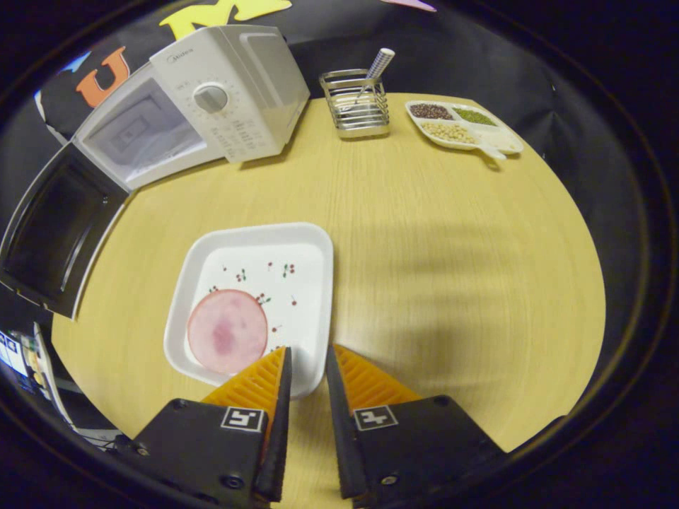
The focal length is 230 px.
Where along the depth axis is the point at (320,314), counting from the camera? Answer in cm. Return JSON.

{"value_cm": 15.3}

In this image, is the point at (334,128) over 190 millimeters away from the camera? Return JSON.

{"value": true}

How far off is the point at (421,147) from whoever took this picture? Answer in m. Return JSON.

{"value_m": 0.245}

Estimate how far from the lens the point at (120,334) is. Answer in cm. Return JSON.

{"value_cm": 16.6}

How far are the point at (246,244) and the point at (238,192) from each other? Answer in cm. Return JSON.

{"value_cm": 10.3}

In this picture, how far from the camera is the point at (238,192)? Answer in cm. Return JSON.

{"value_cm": 25.1}

